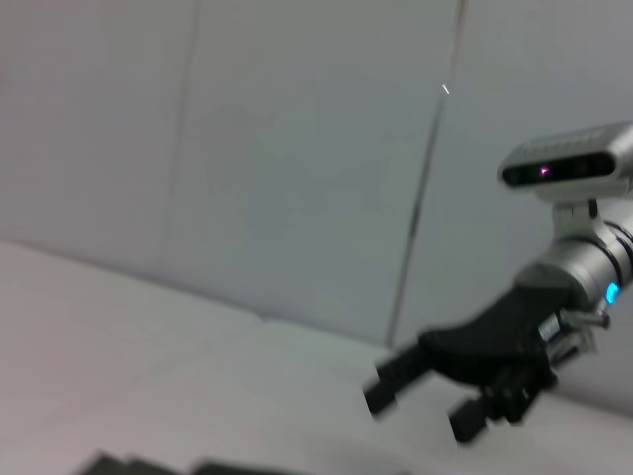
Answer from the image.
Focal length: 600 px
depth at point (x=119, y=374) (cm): 59.6
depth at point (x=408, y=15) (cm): 73.9
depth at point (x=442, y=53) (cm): 72.7
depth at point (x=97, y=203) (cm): 93.7
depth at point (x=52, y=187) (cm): 96.5
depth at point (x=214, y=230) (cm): 86.4
